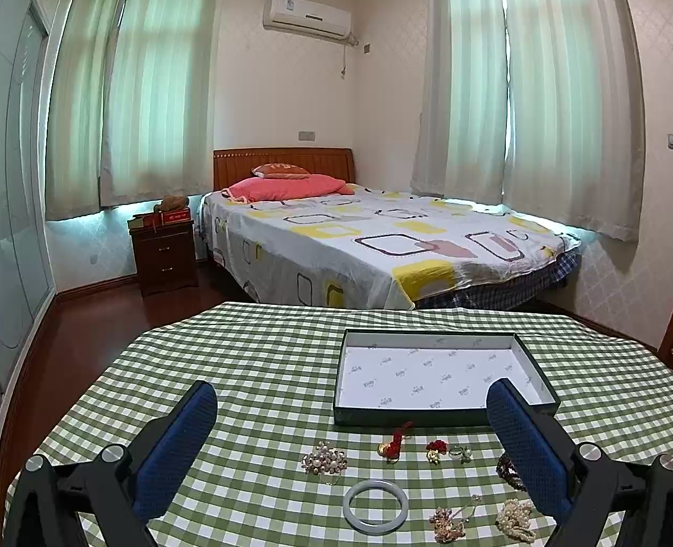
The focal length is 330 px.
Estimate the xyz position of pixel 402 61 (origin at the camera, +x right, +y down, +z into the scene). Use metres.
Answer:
(0.547, -1.863, 2.385)

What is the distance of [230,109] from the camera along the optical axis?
94.52 inches

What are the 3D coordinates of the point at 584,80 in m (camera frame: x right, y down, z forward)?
(1.353, -1.115, 1.189)

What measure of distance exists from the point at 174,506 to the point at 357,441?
9.71 inches

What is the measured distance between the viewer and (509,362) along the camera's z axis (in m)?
0.528

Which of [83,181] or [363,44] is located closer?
[83,181]

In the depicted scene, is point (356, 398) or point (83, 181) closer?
point (356, 398)

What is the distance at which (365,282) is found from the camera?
864mm

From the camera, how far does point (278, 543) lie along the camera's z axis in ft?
0.786

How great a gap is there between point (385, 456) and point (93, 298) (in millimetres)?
2547

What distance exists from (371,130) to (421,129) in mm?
720

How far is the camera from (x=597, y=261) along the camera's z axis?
4.735 ft

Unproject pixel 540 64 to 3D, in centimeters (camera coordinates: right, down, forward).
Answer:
(120.4, -129.7, 139.2)

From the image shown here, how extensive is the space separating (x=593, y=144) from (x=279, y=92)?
2.488 m

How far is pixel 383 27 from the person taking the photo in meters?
2.437

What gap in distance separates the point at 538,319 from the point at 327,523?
28.22 inches

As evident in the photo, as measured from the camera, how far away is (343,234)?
116.0 centimetres

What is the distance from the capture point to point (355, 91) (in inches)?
116.14

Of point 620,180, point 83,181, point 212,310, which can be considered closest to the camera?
point 212,310

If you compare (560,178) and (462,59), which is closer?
(560,178)

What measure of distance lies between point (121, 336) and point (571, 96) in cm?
287.6

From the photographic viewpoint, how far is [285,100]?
2653 mm

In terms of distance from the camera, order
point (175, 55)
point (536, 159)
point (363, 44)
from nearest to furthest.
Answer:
point (536, 159) < point (175, 55) < point (363, 44)
